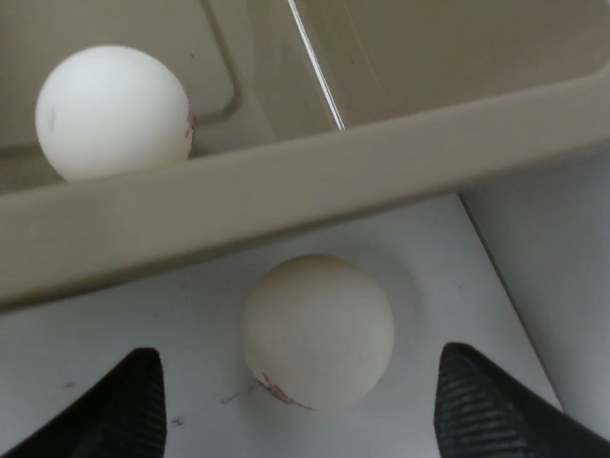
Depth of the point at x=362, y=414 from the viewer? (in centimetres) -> Around 16.8 cm
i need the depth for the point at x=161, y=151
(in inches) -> Around 5.0 in
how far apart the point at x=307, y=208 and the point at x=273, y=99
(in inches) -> Around 4.6 in
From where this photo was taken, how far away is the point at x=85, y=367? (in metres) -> Around 0.149 m
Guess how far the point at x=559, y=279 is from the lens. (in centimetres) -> Around 19.1 cm
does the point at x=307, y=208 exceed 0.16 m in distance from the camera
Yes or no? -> No
